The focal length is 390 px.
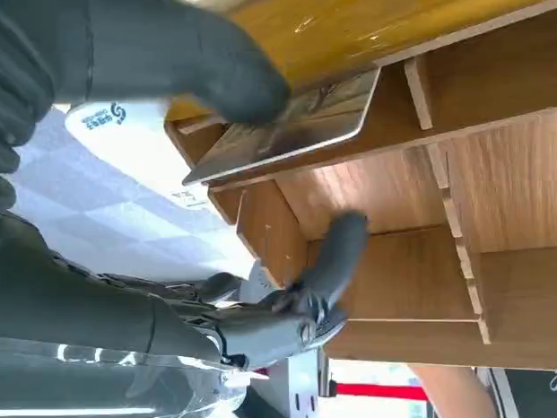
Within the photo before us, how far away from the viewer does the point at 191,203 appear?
12.49 inches

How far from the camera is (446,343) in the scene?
0.209 meters

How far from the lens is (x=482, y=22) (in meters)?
0.102

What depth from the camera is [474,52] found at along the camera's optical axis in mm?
137

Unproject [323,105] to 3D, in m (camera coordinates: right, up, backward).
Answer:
(0.013, 0.030, -0.113)

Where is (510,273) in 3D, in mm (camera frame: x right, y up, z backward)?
(125, -35, -207)

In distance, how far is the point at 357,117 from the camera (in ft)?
0.309

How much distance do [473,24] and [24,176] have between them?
8.284 ft

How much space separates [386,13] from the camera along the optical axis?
119 millimetres

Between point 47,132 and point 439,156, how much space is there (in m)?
1.970

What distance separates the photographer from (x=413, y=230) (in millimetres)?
222

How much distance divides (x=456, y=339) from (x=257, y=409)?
116.5 cm

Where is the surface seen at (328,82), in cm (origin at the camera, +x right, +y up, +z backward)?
(1.6, 4.2, -12.7)

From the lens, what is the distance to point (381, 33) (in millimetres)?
119

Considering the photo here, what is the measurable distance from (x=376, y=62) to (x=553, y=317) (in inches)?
6.30

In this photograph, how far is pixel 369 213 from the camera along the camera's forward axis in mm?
225
